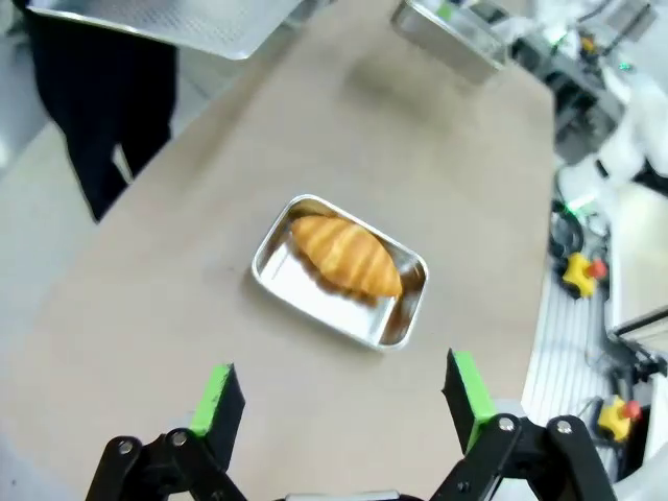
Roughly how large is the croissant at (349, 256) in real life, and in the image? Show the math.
Actual size ~ 13.1 cm
Endpoints: (309, 216), (388, 296)
Size in the image = sqrt((388 - 309)**2 + (296 - 216)**2) = 112 px
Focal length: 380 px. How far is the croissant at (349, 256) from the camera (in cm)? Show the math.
Depth = focal length * actual size / size in the image = 380 * 13.1 / 112 = 44.4 cm
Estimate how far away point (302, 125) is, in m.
0.543
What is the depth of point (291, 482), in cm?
34.9
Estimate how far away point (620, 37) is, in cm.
143.8
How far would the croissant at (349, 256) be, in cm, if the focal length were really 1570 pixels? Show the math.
Depth = focal length * actual size / size in the image = 1570 * 13.1 / 112 = 183.6 cm
